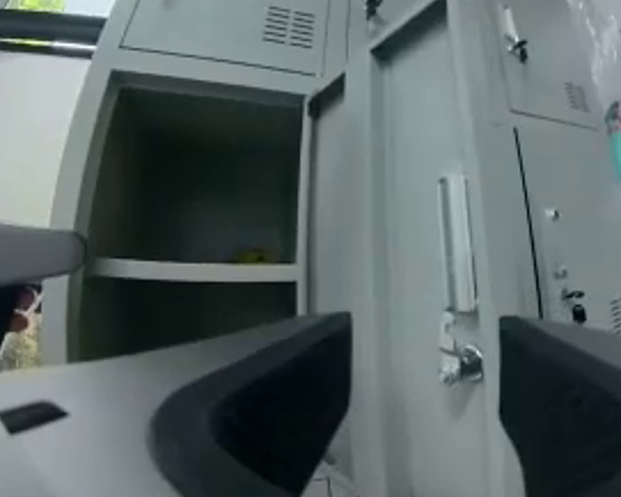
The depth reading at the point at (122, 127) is 44.9 centimeters.
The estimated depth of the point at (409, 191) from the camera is 26.0 centimeters.
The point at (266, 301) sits 75.0 centimeters from the camera.
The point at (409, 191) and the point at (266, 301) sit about 53.8 centimeters from each other.
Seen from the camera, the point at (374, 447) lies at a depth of 27.7 centimeters.
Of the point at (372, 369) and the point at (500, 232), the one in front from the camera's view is the point at (500, 232).
